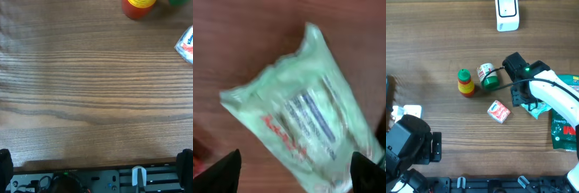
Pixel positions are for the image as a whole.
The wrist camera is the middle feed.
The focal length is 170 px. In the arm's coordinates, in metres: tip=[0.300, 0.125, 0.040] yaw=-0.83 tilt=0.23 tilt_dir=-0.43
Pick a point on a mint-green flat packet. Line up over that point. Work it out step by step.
Mint-green flat packet: at (303, 118)
Going straight down, the gripper lands at: (287, 133)
Offset right in the picture: about 0.011 m
Offset up in the picture: about 0.010 m
Picture right, in the arm's axes = (cos(yaw), sin(yaw)) = (cos(-0.83), sin(-0.83)) = (0.675, -0.738)
Picture up, in the arm's axes = (-sin(yaw), cos(yaw)) = (0.738, 0.675)
Move = offset right * picture right + offset up * picture up = 0.011 * (0.675, -0.738) + 0.010 * (0.738, 0.675) = (0.015, -0.001) m
Goal = tip + move = (0.300, 0.125) + (0.015, -0.001) = (0.315, 0.124) m
Length of the move = sqrt(0.015^2 + (-0.001)^2) = 0.015 m
Already lined up (within 0.02 m)? 0.015 < 0.02, so yes
